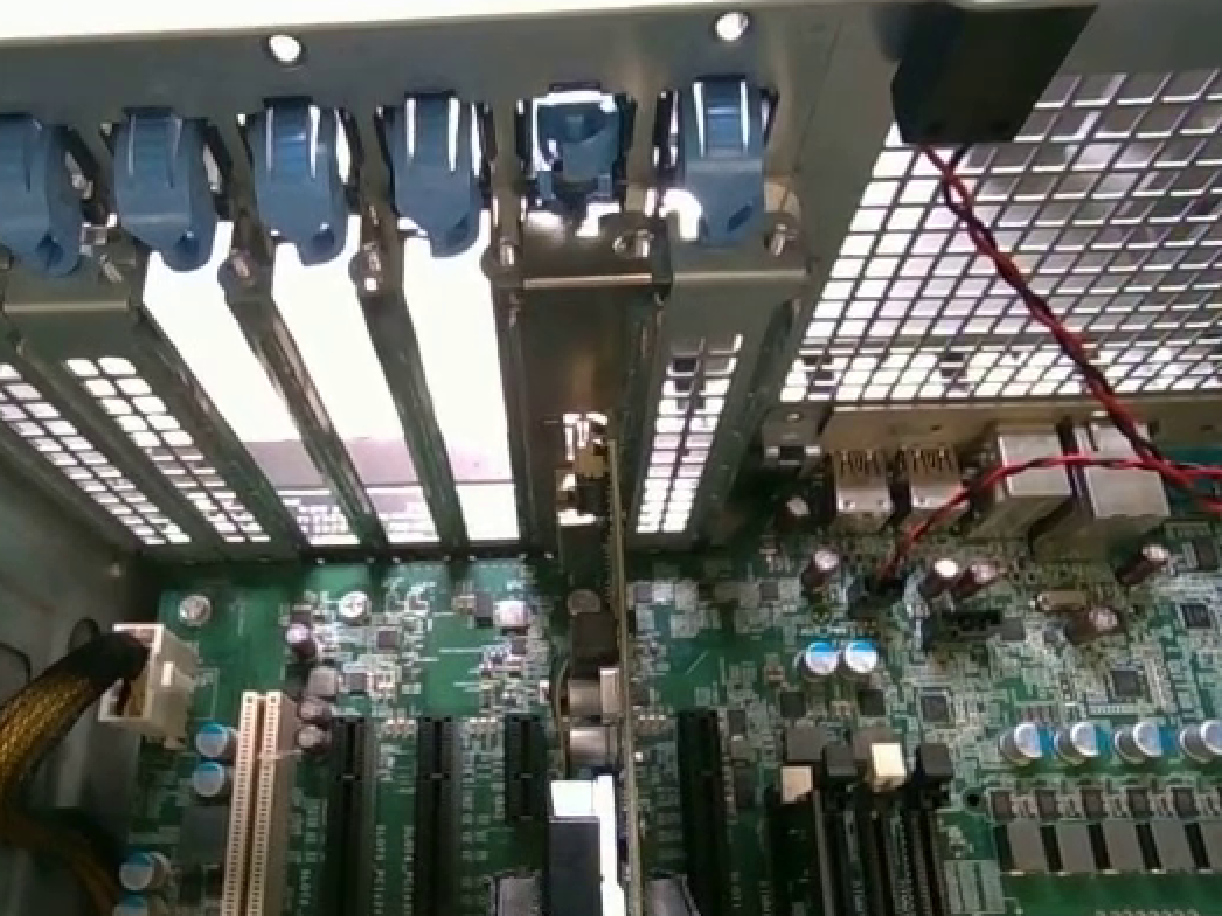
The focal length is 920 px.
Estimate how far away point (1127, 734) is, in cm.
21.0
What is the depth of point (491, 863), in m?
0.212
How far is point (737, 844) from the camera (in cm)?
21.0
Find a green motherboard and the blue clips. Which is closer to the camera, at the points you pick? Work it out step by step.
Green motherboard: pixel (1171, 662), depth ≈ 22.0 cm
Blue clips: pixel (435, 174), depth ≈ 12.8 cm
Compare the depths: 12.8 < 22.0
Answer: blue clips
